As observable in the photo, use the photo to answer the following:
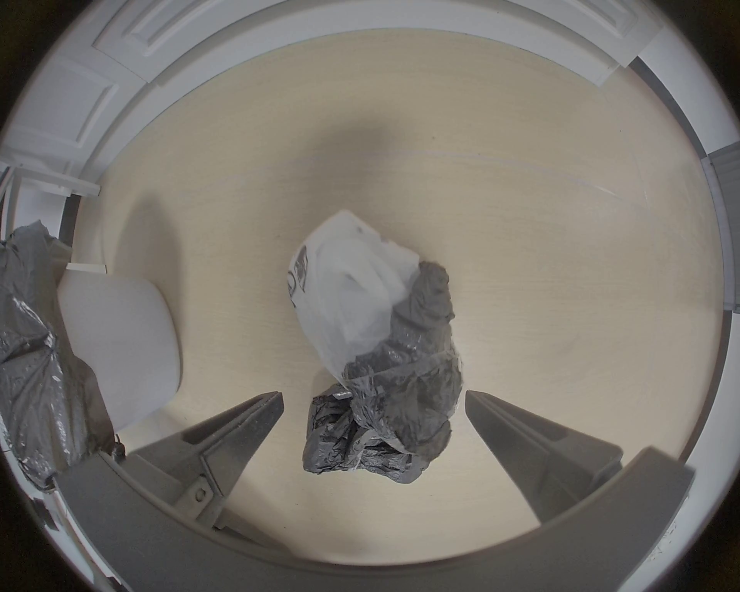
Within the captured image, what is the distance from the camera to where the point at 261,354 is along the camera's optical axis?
16.9 cm

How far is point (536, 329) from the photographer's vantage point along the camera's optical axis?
0.142 meters

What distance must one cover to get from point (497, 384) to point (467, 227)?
5.32 inches

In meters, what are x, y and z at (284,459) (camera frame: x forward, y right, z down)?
(0.168, -0.092, 0.175)

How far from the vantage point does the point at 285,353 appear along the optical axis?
16.5cm

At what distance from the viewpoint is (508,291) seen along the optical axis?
5.66 inches

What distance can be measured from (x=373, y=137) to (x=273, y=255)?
5.53 inches

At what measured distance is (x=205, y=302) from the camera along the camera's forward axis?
0.582 feet

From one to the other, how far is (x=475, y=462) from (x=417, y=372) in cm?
17.3

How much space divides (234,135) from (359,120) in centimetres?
15.1

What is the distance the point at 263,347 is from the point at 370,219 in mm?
147

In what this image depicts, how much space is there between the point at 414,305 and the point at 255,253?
0.157m

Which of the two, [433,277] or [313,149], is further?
[313,149]

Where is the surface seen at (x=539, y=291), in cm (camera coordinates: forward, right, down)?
(14.1, 14.6, -0.4)

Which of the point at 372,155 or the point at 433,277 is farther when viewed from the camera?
the point at 372,155

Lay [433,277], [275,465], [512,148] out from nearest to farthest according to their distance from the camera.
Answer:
[433,277]
[512,148]
[275,465]

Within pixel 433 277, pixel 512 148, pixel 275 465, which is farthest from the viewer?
pixel 275 465

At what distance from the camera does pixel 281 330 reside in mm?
165

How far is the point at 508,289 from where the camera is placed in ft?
0.472

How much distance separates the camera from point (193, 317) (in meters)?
0.181

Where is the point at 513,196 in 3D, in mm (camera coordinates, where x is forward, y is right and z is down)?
(141, 125, -87)

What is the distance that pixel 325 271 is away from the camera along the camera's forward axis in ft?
0.269
